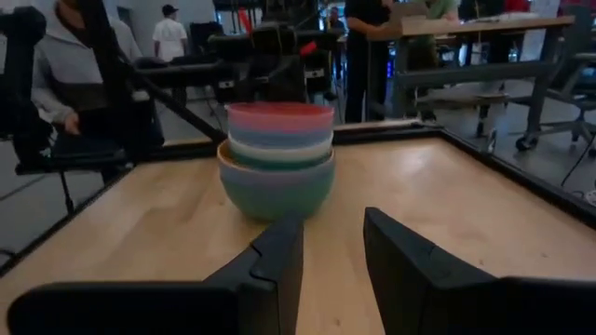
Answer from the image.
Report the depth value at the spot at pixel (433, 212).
42.4 cm
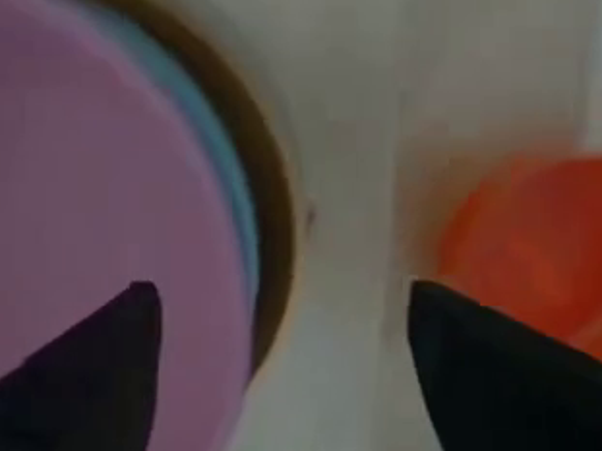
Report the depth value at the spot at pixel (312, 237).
29.4 cm
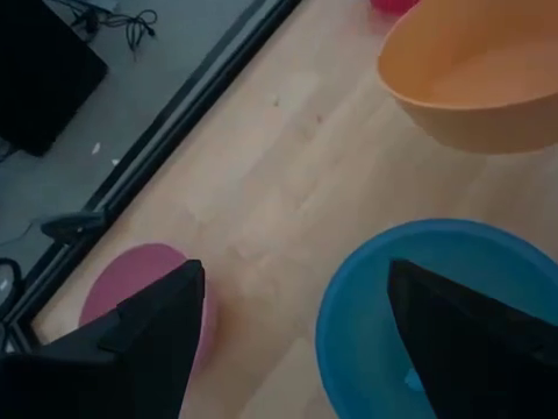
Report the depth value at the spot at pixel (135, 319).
6.9 cm
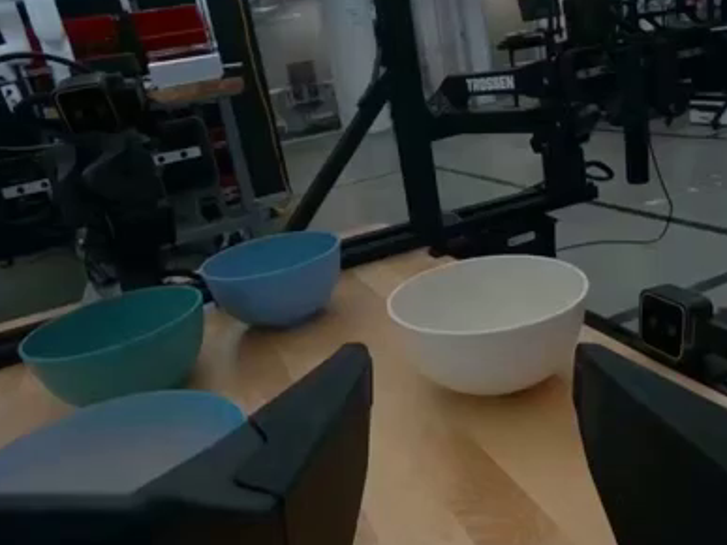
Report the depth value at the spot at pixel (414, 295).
50.7 cm
